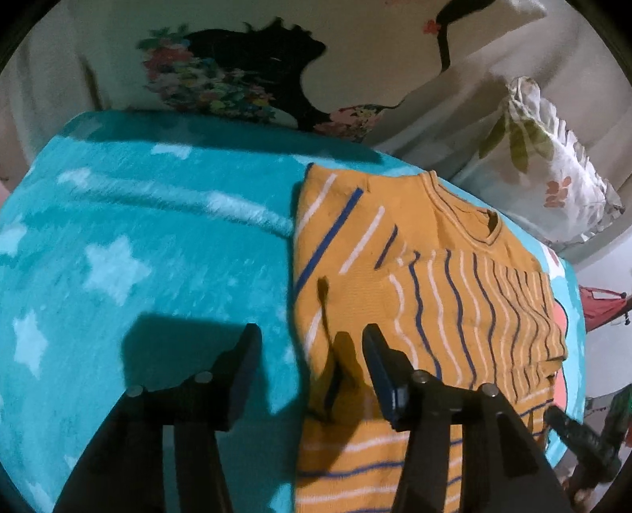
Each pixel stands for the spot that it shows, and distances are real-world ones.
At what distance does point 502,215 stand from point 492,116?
0.18m

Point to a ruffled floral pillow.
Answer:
(555, 169)

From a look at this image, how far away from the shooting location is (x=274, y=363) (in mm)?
139

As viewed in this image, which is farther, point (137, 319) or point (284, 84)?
point (284, 84)

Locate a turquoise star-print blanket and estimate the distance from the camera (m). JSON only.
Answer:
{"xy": [136, 237], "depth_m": 0.140}

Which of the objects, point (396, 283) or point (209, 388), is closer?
point (209, 388)

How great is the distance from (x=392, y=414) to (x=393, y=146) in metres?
0.34

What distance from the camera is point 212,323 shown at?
0.14 meters

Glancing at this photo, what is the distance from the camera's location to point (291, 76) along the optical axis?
0.14 meters

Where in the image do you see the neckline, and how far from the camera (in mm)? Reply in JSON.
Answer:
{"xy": [467, 213], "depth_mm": 259}

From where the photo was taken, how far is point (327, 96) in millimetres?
172

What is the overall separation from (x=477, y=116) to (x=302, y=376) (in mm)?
350

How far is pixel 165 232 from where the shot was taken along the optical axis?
0.490 ft

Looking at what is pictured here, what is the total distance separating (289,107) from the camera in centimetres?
18.4

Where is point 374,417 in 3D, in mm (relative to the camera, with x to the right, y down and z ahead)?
(32, 87, 111)

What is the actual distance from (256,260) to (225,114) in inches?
5.71

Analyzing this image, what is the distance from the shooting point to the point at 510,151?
22.3cm

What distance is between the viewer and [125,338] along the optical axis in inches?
4.47

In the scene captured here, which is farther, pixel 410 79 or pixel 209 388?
pixel 410 79

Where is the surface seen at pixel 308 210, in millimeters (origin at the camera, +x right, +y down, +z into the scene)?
(-5, -32, 166)
